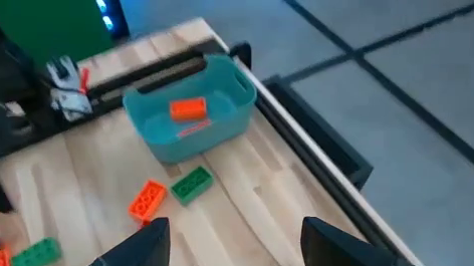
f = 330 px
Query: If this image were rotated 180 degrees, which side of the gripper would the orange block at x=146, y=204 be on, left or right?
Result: right
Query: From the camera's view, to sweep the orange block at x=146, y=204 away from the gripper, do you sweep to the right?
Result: no
